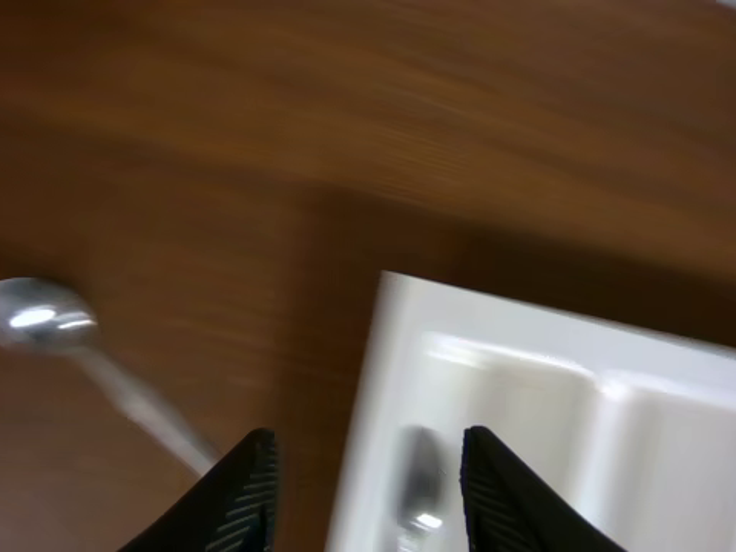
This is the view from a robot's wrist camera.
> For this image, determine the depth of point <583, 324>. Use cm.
20.4
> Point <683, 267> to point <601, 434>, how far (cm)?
9.9
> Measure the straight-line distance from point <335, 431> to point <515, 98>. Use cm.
18.9
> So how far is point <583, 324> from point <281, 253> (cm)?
13.8
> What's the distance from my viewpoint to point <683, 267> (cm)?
26.3
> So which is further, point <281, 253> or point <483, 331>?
point <281, 253>
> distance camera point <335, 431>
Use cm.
23.9
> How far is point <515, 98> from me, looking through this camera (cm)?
25.3
